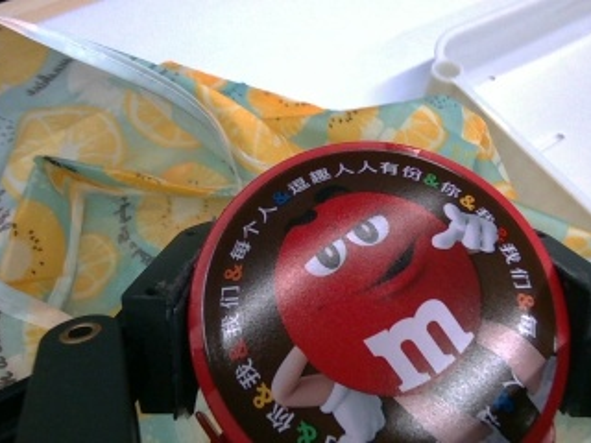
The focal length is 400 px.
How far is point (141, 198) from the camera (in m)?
0.197
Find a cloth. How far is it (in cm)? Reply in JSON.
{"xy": [102, 148], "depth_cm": 18.6}
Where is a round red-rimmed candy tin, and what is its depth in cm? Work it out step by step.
Pixel: (379, 320)
Opposite edges: (190, 293), (560, 290)
Size in the image = sqrt((560 - 190)^2 + (293 - 290)^2) = 370 px
Physical size ≈ 6.7 cm
Depth = focal length * physical size / size in the image = 400 * 6.7 / 370 = 7.2 cm
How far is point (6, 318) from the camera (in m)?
0.116
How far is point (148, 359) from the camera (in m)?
0.069
